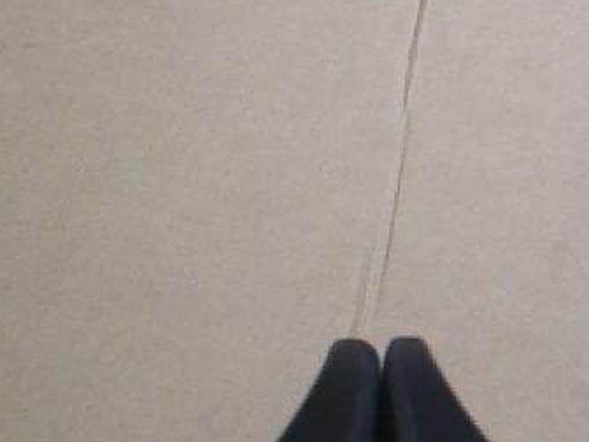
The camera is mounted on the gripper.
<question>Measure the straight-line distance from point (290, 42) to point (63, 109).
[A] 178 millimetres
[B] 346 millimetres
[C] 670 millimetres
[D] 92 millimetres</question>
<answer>[D]</answer>
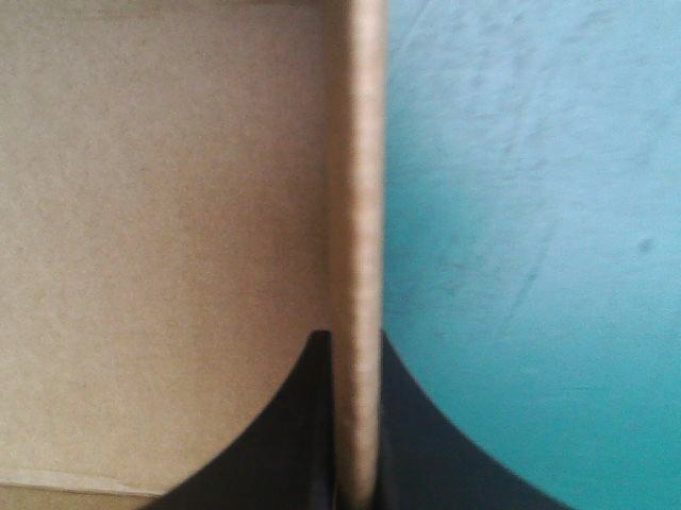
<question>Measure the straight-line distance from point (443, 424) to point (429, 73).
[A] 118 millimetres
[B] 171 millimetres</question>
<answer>[A]</answer>
